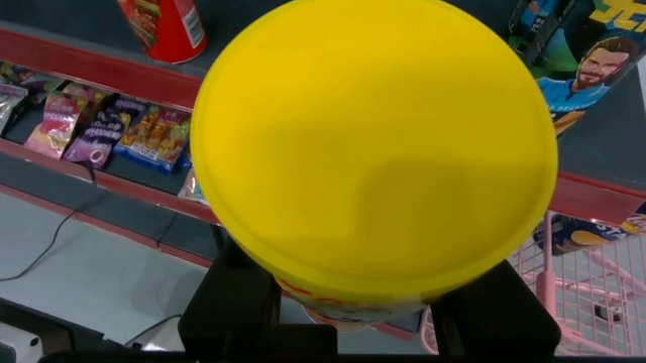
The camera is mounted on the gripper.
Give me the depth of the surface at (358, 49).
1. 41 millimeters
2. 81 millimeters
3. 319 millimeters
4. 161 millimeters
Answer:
2. 81 millimeters
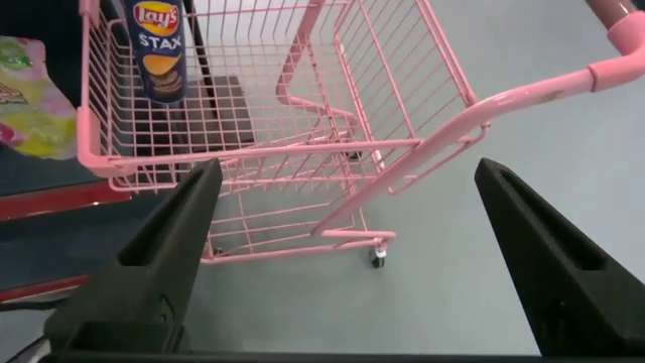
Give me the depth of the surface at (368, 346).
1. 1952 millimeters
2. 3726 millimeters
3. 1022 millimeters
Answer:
3. 1022 millimeters
